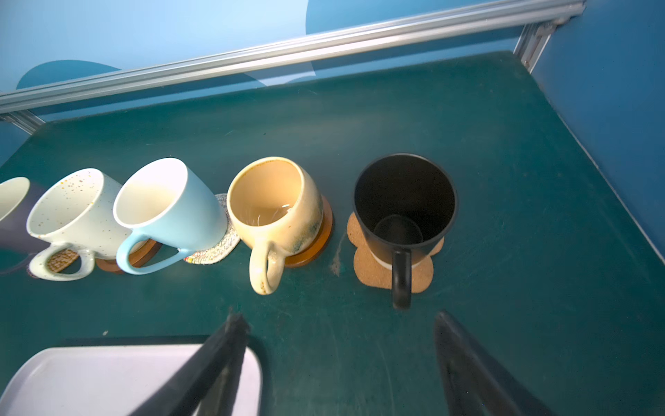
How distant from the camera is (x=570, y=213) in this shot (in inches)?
10.88

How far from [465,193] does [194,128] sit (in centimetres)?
51.2

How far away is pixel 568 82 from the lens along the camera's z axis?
345mm

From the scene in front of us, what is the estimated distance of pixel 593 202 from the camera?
279 mm

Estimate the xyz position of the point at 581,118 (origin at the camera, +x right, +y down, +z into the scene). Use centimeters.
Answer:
(34.4, -9.5, 32.4)

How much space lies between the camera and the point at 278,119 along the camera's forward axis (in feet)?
1.498

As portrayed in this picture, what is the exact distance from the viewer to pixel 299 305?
0.272m

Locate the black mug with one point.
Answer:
(404, 201)

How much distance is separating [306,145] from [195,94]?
33.9cm

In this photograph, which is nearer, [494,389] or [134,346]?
[494,389]

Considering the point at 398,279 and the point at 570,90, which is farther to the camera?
the point at 570,90

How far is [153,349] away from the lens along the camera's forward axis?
27.0cm

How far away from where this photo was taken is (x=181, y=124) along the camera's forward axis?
503 mm

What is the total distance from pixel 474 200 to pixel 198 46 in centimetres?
56.0

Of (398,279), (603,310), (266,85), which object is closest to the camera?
(398,279)

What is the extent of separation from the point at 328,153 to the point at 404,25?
9.21 inches

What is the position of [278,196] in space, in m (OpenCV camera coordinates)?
(-0.072, 0.005, 0.306)

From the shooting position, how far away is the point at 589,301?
0.230 metres
